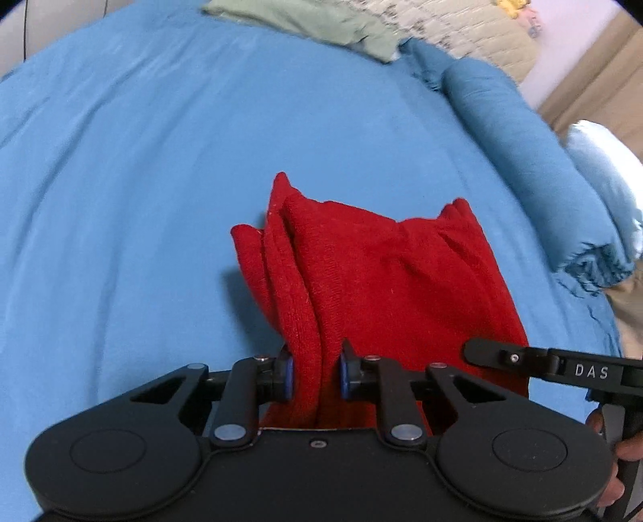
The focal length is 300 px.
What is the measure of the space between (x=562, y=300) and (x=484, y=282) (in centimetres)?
43.5

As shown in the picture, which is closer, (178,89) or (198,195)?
(198,195)

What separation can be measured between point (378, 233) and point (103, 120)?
338 millimetres

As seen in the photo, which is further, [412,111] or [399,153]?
[412,111]

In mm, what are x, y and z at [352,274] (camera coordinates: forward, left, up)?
(186, -21, 1)

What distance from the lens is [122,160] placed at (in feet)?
0.774

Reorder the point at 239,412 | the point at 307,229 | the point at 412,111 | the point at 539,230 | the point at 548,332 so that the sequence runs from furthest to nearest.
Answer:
the point at 412,111
the point at 539,230
the point at 548,332
the point at 307,229
the point at 239,412

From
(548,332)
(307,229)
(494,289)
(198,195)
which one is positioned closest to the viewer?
(307,229)

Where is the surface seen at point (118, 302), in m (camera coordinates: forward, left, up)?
(0.179, 0.145, -0.019)

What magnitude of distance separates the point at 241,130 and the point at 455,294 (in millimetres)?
300

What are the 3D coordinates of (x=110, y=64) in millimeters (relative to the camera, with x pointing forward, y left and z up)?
(301, 340, 345)

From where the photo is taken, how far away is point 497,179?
579mm

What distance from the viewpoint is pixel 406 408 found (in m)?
0.070

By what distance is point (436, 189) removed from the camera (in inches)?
17.03

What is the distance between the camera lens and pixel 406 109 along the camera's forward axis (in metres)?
0.592

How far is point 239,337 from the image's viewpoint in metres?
0.205

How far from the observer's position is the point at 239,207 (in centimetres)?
26.5

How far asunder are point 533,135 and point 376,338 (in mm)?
710

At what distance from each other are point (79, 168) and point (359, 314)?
293 millimetres

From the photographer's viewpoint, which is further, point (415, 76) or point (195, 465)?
point (415, 76)

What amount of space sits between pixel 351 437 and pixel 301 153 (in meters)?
0.341

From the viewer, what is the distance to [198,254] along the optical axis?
0.739 ft

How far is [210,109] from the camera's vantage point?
327mm
